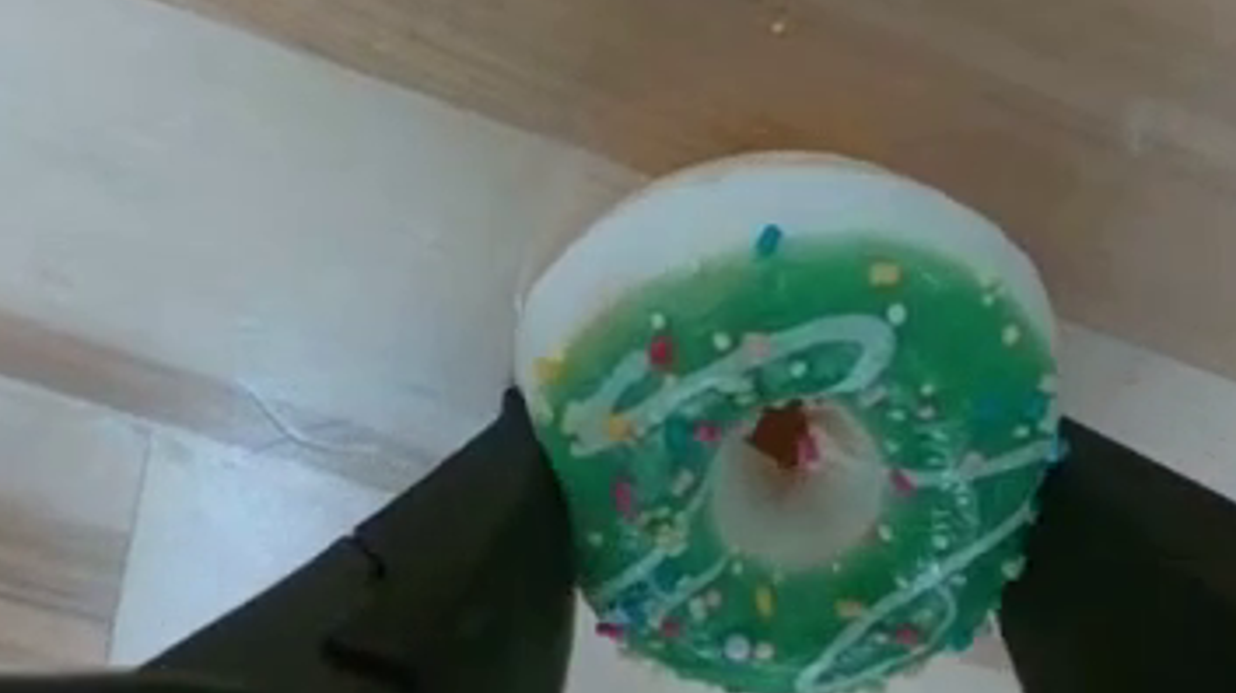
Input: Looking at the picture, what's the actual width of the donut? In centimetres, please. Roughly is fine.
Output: Roughly 4 cm.
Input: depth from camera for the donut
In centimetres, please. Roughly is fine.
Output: Roughly 8 cm.
